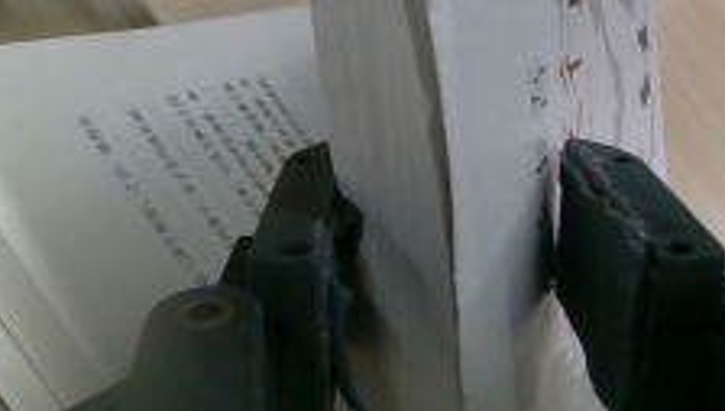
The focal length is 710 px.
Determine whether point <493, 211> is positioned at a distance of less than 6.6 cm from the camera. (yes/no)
No.
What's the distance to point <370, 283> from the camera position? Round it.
About 9 cm.
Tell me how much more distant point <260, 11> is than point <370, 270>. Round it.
About 18 cm.
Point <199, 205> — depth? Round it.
About 21 cm.
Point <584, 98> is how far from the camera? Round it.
About 13 cm.
